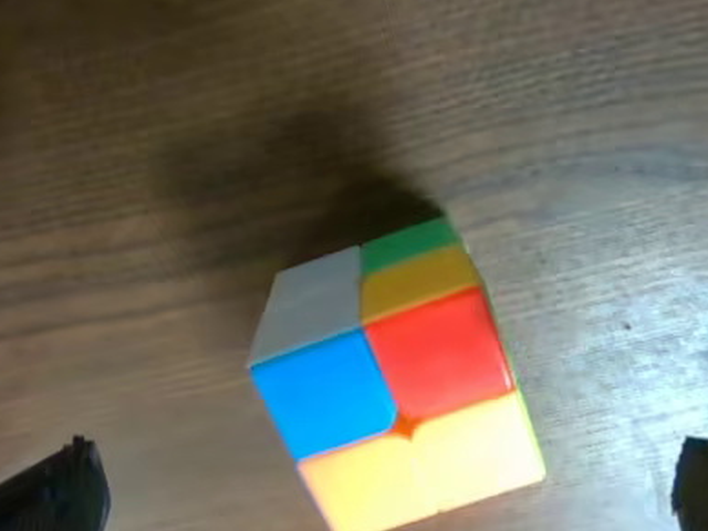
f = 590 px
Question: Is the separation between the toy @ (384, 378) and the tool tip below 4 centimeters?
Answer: yes

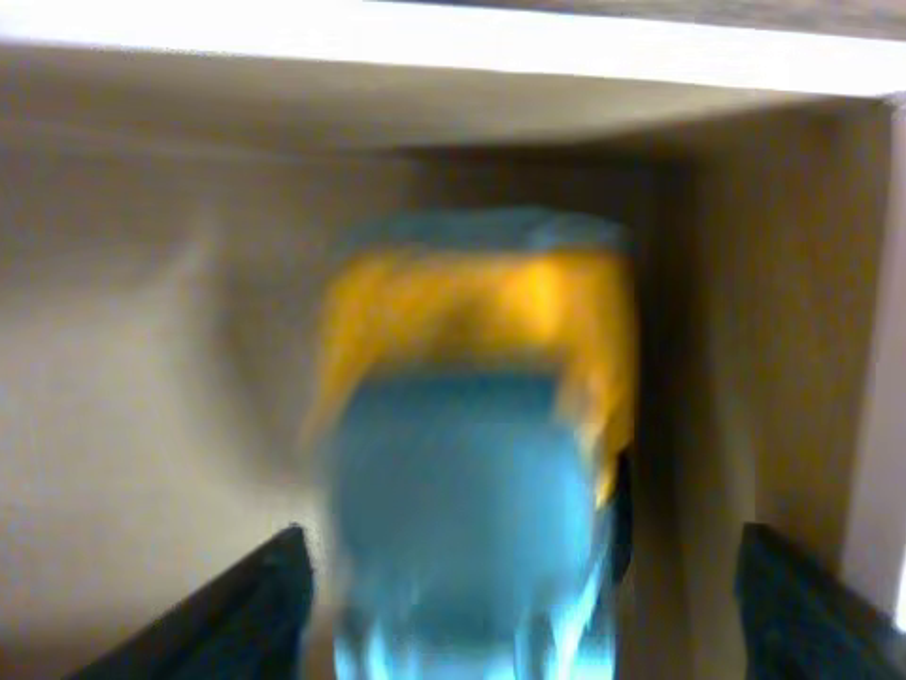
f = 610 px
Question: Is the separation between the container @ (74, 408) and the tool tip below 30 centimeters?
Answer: yes

